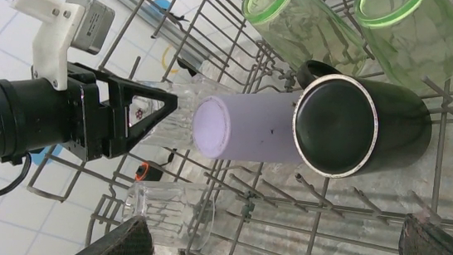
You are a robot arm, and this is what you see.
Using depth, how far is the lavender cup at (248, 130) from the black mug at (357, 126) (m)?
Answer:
roughly 0.109 meters
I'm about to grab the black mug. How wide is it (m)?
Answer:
roughly 0.075 meters
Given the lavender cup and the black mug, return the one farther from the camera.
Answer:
the lavender cup
